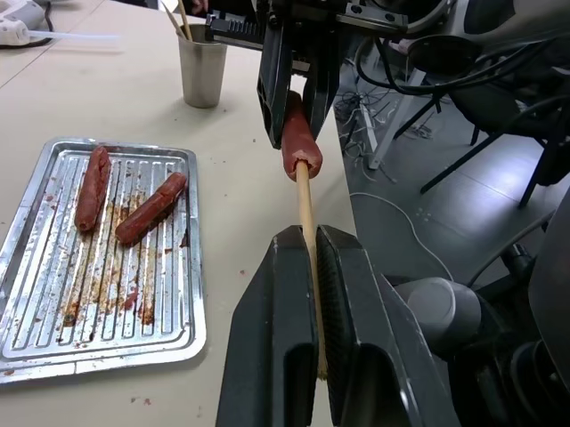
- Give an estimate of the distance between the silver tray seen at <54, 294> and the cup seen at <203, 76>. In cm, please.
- Roughly 29.5 cm.
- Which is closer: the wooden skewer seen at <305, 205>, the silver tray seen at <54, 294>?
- The wooden skewer.
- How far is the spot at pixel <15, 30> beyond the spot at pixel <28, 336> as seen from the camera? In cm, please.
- Roughly 22.9 cm.
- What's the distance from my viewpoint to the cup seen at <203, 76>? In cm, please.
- Roughly 42.3 cm.
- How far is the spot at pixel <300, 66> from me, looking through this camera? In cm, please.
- Roughly 19.7 cm.
